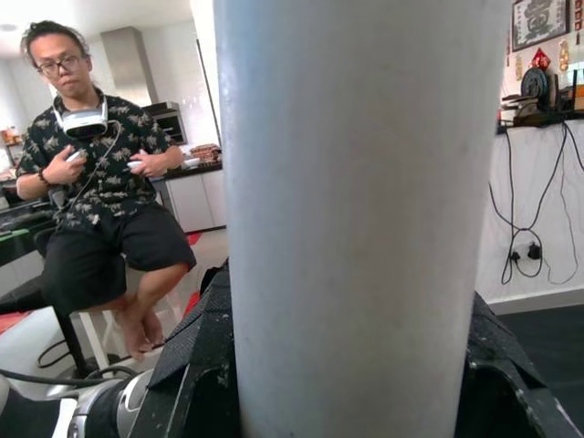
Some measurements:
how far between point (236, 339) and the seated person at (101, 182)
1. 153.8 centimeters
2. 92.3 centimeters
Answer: 1.
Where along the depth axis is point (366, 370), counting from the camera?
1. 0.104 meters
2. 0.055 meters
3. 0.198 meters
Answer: 2.
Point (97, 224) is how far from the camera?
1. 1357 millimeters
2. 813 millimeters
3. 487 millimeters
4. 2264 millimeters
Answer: 1.
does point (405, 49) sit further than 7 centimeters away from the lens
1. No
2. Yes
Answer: 1.
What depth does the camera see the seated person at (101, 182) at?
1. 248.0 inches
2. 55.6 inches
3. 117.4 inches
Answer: 2.
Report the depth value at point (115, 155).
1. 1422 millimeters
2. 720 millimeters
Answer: 1.
